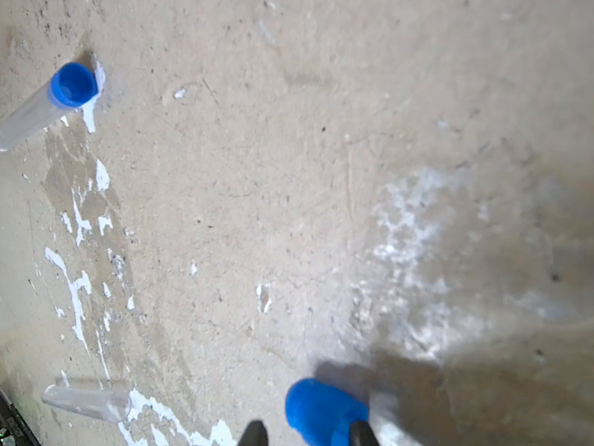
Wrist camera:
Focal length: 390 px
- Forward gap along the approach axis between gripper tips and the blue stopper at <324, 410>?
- 0.8 cm
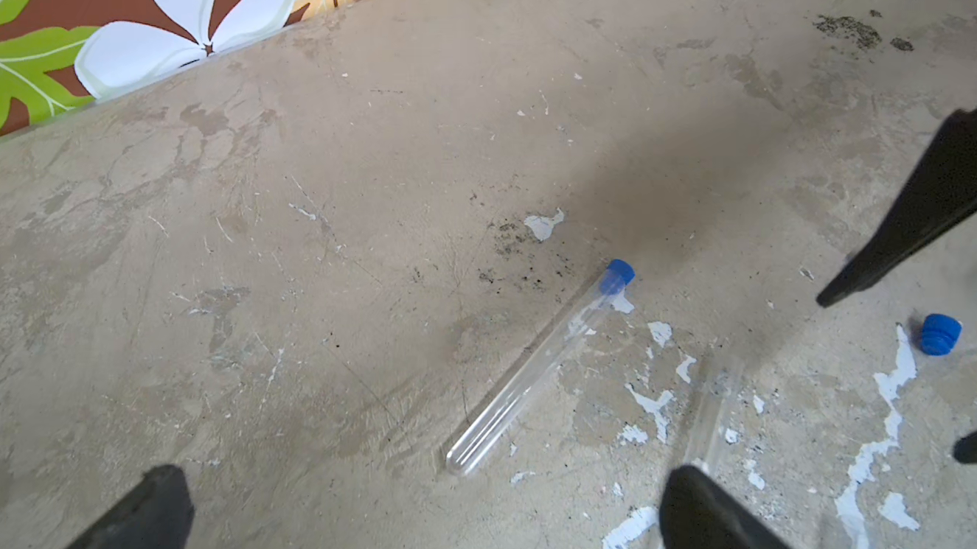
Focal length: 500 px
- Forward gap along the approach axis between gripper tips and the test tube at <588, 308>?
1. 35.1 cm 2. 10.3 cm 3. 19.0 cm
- 3.
